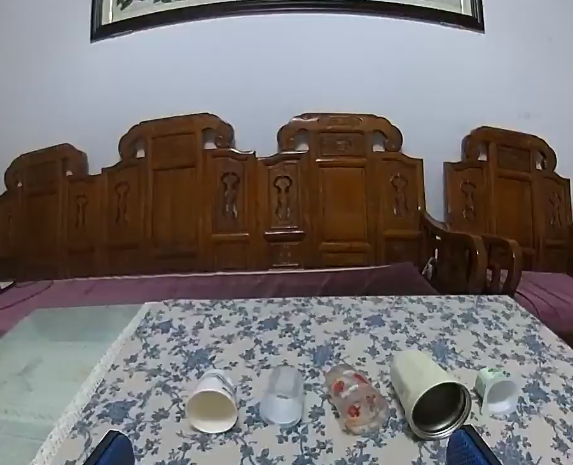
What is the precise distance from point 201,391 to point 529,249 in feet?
5.528

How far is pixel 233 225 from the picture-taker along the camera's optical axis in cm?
165.3

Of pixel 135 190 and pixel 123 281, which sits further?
pixel 135 190

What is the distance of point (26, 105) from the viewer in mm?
1665

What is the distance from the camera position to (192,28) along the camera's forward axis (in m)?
1.608

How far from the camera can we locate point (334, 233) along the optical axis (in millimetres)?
1638

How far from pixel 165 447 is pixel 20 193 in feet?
5.951

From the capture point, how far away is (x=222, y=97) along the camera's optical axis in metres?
1.659

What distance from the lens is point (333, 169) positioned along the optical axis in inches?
64.93

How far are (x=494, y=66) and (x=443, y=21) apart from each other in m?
0.320

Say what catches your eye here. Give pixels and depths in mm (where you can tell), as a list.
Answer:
- bare glass tabletop (38, 361)
- white paper cup (211, 403): 486 mm
- cream steel tumbler (428, 403)
- small white-green cup (497, 390): 492 mm
- clear plastic cup (283, 397)

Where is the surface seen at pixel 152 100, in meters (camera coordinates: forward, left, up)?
(1.665, 0.601, 0.633)

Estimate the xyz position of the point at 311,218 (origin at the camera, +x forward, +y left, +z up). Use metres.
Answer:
(1.645, -0.103, 0.061)

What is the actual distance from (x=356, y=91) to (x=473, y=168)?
62.0 cm

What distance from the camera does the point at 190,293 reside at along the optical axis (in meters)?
1.364

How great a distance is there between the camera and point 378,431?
0.478m

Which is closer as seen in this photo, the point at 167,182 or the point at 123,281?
the point at 123,281
